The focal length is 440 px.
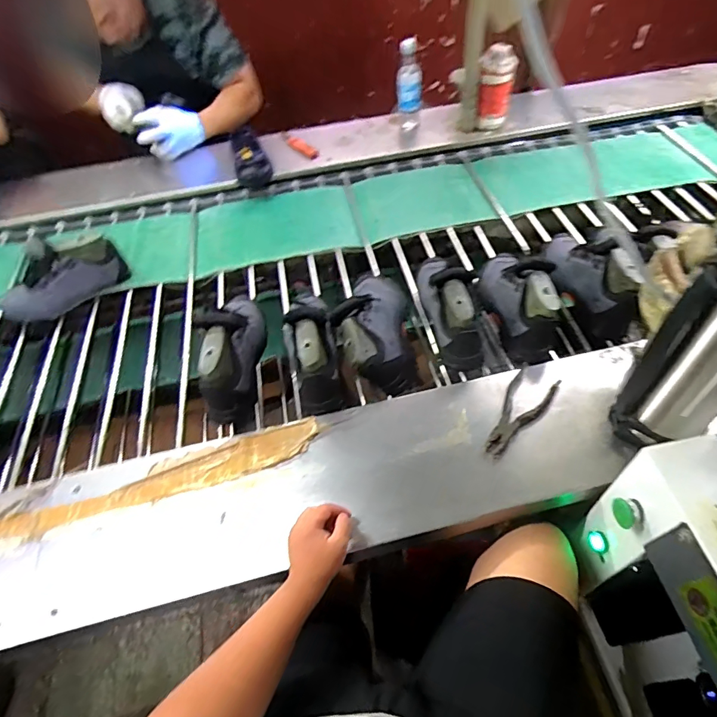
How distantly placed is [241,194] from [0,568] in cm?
108.0

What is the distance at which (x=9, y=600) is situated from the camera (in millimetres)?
635

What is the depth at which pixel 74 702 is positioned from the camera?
1210mm

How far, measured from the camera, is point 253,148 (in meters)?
1.469

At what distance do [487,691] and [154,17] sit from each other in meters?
1.954

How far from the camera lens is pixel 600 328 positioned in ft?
2.750

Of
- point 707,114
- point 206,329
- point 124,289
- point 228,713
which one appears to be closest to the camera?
point 228,713

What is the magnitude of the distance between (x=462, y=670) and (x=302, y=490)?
32.9cm

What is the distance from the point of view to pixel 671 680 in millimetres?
635

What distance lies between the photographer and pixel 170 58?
1.617 m

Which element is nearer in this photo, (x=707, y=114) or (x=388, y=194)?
(x=388, y=194)

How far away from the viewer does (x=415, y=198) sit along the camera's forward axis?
1290mm

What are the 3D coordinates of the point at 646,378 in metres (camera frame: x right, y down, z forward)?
(0.415, 0.030, 0.597)

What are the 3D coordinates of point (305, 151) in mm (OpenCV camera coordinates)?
(-151, -621, 1425)

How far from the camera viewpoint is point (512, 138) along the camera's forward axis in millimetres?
1494

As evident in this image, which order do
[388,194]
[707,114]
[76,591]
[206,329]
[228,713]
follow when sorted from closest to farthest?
[228,713] → [76,591] → [206,329] → [388,194] → [707,114]

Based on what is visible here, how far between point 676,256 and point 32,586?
40.83 inches

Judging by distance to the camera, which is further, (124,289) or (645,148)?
(645,148)

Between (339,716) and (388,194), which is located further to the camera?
(388,194)

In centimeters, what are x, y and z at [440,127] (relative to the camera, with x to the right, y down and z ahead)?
(28.0, -74.5, 149.6)

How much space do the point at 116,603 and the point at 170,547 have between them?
9.2 cm

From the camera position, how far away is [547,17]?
4.566 feet

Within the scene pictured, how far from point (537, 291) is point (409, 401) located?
0.308 meters
